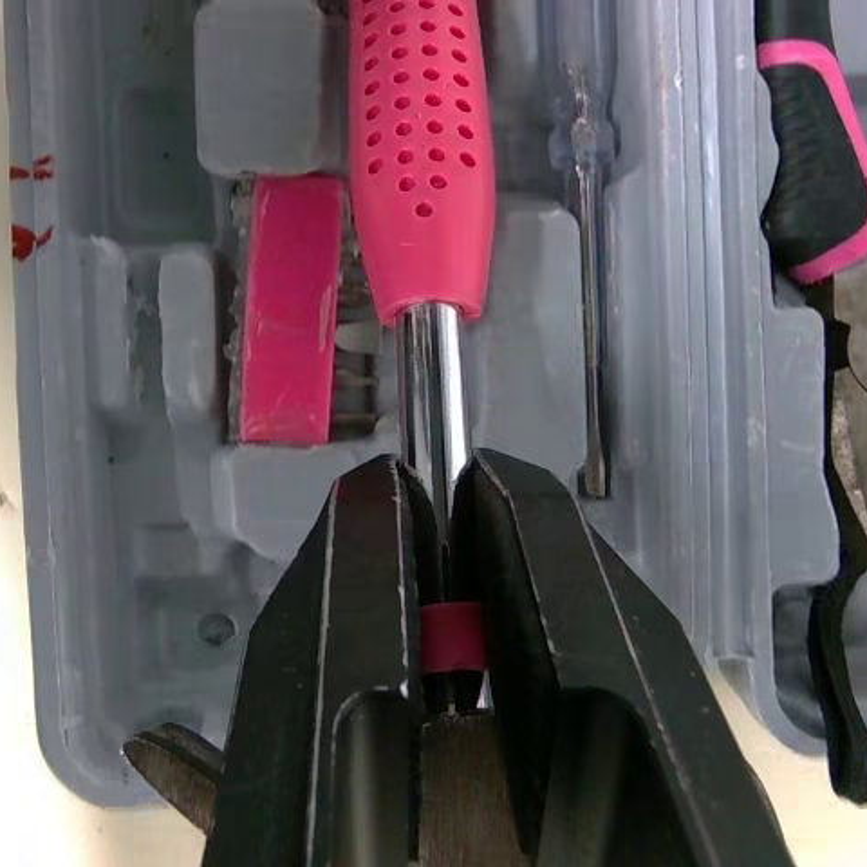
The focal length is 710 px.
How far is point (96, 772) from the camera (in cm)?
11.9
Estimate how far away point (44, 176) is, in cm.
11.7
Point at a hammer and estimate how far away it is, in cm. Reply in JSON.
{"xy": [423, 219], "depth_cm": 10.0}
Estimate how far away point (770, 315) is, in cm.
12.6
